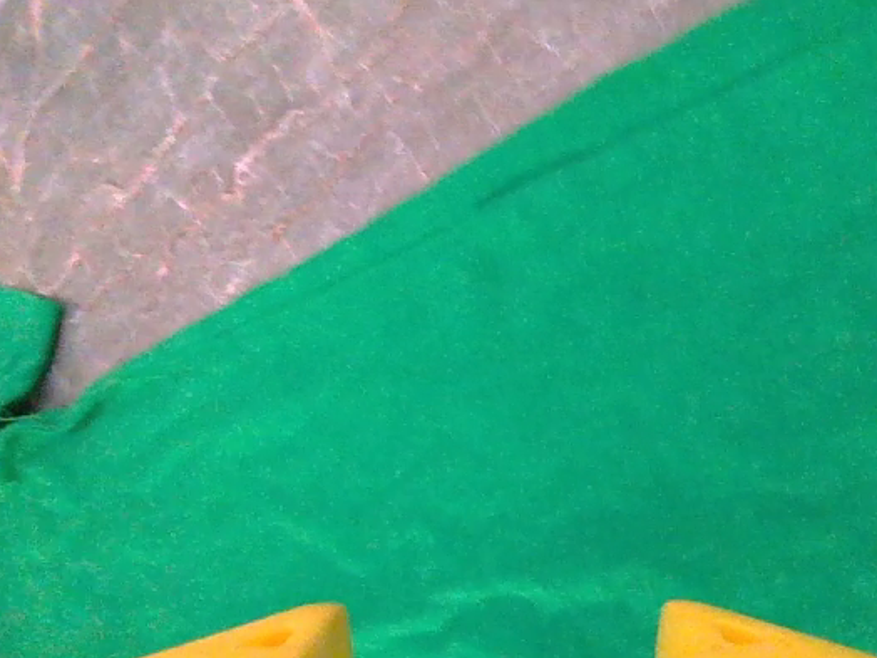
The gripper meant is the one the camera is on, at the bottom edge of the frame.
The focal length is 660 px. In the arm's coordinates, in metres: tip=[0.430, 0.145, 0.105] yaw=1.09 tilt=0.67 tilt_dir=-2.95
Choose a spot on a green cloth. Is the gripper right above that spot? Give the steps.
Green cloth: pixel (692, 345)
Going straight down, the gripper lands at: (648, 538)
Offset right in the image ≈ 0.011 m
Offset up in the image ≈ 0.050 m
Image right, in the arm's axes = (cos(yaw), sin(yaw)) = (cos(1.09), sin(1.09)) = (0.462, 0.887)
Image up, in the arm's axes = (-sin(yaw), cos(yaw)) = (-0.887, 0.462)
Move = offset right × image right + offset up × image up = 0.011 × (0.462, 0.887) + 0.050 × (-0.887, 0.462) = (-0.039, 0.033) m
Target = tip + move = (0.430, 0.145) + (-0.039, 0.033) = (0.391, 0.178) m
Distance to move = √((-0.039)² + 0.033²) = 0.051 m
Lined up (within 0.02 m)? 0.051 ≥ 0.02, so no
